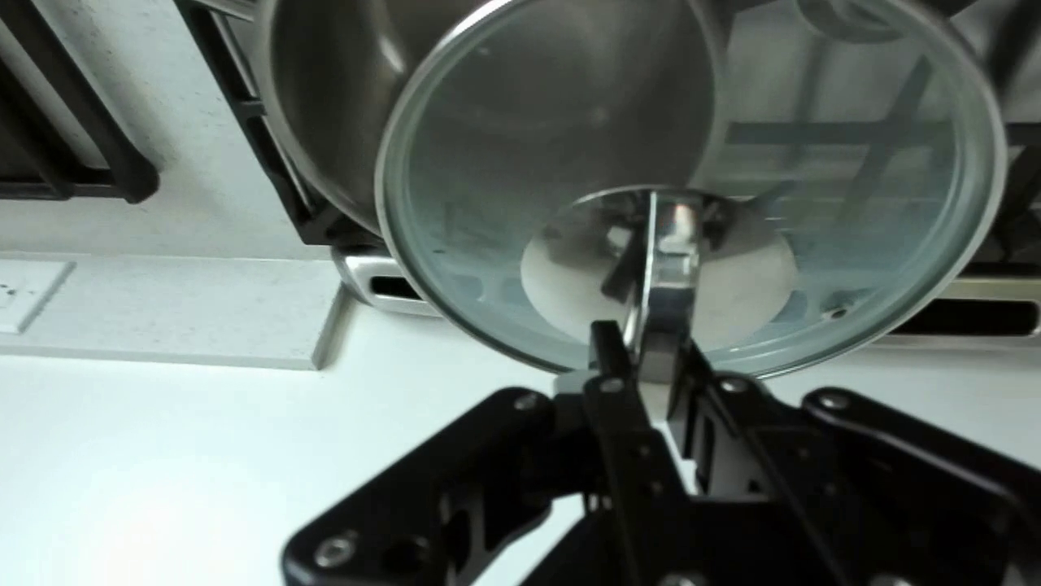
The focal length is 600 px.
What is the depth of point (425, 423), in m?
0.447
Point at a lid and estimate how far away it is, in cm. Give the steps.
Position in the image: (855, 168)
Opposite edges: (376, 188), (999, 188)
Size in pixels = 999 - 376 = 623 px
Real size ≈ 16.6 cm
Distance from the camera = focal length * real size / size in pixels = 600 * 16.6 / 623 = 16.0 cm
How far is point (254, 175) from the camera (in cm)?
45.5
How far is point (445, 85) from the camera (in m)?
0.159
